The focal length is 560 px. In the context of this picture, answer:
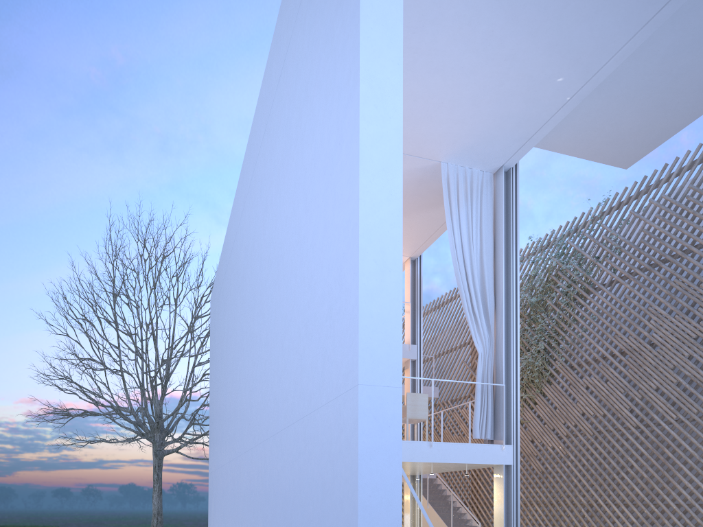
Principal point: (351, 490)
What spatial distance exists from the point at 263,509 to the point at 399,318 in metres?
2.37

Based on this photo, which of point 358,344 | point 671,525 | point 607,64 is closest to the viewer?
point 358,344

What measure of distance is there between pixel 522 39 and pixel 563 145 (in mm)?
1566

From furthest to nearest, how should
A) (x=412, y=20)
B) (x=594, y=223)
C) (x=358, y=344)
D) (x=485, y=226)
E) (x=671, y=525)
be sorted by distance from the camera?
(x=594, y=223), (x=671, y=525), (x=485, y=226), (x=412, y=20), (x=358, y=344)

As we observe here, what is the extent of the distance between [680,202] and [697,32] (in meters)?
1.84

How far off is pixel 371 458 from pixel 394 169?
1.20 m

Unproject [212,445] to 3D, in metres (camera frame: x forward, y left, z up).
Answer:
(8.83, 2.17, 0.70)

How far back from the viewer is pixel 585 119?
4.47 metres

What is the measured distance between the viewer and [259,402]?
4.60 meters

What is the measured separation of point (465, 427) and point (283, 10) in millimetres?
5343

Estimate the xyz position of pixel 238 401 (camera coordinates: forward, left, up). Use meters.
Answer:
(5.85, 1.17, 0.93)

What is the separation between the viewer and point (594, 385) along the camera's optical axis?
19.8 ft

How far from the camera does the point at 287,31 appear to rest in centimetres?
366

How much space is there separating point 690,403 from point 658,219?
10.3 ft

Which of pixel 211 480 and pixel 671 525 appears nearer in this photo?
pixel 671 525

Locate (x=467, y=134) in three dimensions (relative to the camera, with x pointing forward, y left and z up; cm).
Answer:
(433, -89, 273)

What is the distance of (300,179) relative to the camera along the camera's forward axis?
3283mm

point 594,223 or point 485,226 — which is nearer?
point 485,226

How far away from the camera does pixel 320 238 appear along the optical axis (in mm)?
2848

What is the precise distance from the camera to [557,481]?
6.59 m

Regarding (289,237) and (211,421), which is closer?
(289,237)

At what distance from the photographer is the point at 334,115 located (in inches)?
103

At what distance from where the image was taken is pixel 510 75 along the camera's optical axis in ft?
12.2
